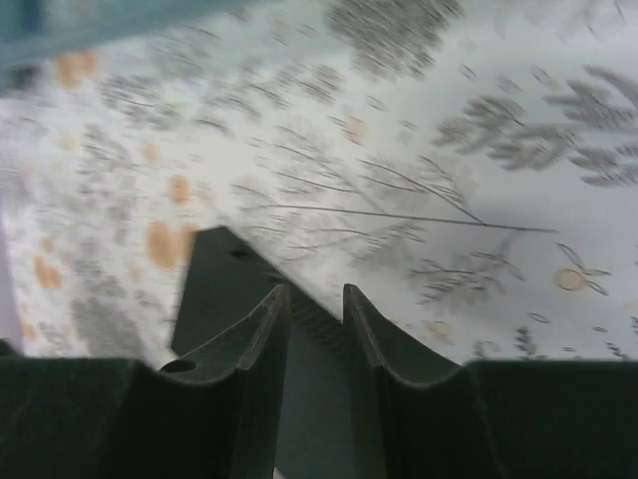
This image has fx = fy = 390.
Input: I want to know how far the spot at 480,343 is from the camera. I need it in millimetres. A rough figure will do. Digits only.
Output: 165
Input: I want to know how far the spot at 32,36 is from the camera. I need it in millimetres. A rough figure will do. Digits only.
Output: 337
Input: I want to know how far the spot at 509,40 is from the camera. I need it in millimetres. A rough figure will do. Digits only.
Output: 135
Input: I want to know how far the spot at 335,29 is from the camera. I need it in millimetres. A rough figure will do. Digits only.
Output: 172
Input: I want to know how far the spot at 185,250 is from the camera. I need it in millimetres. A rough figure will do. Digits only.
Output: 276
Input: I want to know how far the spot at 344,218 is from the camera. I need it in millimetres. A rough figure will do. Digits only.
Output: 191
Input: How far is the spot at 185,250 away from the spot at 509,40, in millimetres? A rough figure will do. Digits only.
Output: 227
